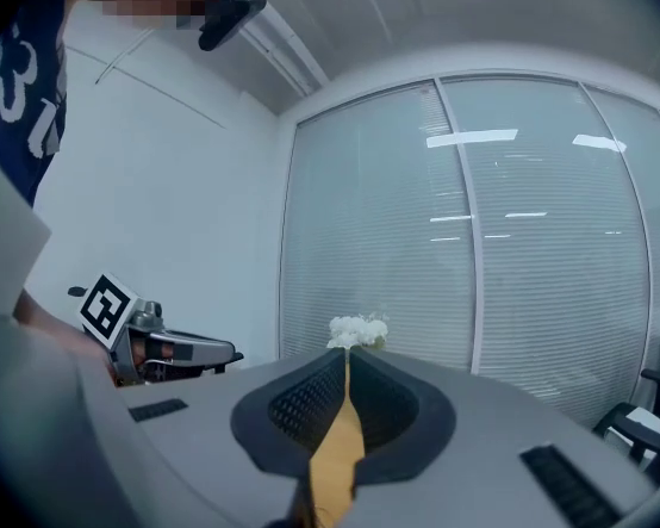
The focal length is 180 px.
Between the spot at pixel 287,247 and the spot at pixel 505,260, which is nearer the lens?
[A] the spot at pixel 287,247
[B] the spot at pixel 505,260
=> B
Which lies at the greater depth: the spot at pixel 408,122 or the spot at pixel 219,171?
[A] the spot at pixel 408,122
[B] the spot at pixel 219,171
=> B
The spot at pixel 281,212 vs the spot at pixel 388,117: is the first one farther from the camera?
[A] No
[B] Yes
=> B
What distance is the spot at pixel 459,154 from the camera at?
[A] 634 mm
[B] 358 mm
=> A
How far apart, point to point, are the spot at pixel 287,247 and the spot at pixel 459,154?
[A] 2137 mm
[B] 1070 mm
=> B
What's the spatial distance between the spot at pixel 388,117 and the spot at pixel 281,212?
[A] 1444 mm
[B] 3848 mm
[C] 2357 mm
[D] 885 mm
=> D
